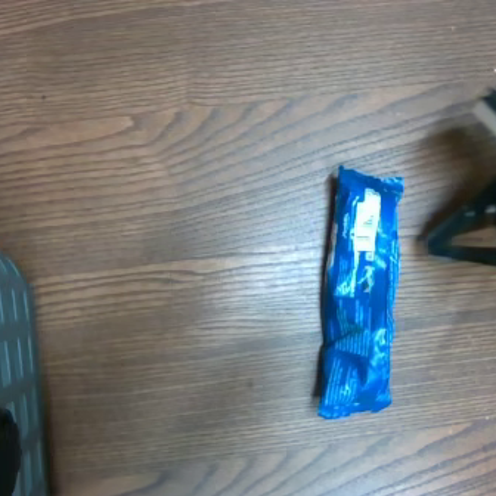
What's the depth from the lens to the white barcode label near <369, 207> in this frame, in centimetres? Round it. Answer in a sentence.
The range from the camera to the white barcode label near <369, 207> is 37 cm.

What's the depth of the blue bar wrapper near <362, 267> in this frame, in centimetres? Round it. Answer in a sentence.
The range from the camera to the blue bar wrapper near <362, 267> is 37 cm.

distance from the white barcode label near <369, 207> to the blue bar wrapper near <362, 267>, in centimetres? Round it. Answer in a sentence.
Going straight from the white barcode label near <369, 207> to the blue bar wrapper near <362, 267> covers 5 cm.

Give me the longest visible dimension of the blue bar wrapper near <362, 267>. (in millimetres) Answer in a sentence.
The actual length of the blue bar wrapper near <362, 267> is close to 183 mm.

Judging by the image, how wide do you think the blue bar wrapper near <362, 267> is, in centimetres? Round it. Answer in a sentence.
A gripper closing on the blue bar wrapper near <362, 267> needs an opening of about 5 cm.

